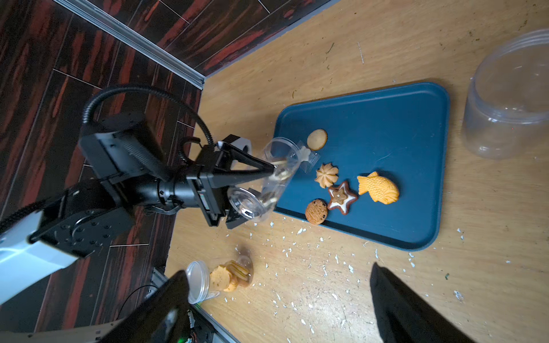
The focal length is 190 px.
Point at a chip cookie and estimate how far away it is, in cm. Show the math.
Location: (317, 209)
Edges: (307, 206), (326, 216)
Span in pixels = sqrt((326 - 307)**2 + (216 - 206)**2) = 21 px
True span ~ 3.6 cm
Depth = focal length * true span / span in pixels = 190 * 3.6 / 21 = 32.6 cm
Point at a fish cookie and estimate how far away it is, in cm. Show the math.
Location: (374, 183)
Edges: (372, 199), (382, 177)
Span in pixels = sqrt((382 - 372)**2 + (199 - 177)**2) = 24 px
True span ~ 3.3 cm
Depth = focal length * true span / span in pixels = 190 * 3.3 / 24 = 26.1 cm
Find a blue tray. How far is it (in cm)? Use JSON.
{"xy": [386, 127], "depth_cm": 30.2}
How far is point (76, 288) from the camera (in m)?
0.563
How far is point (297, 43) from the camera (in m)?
0.476
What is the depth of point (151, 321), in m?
0.071
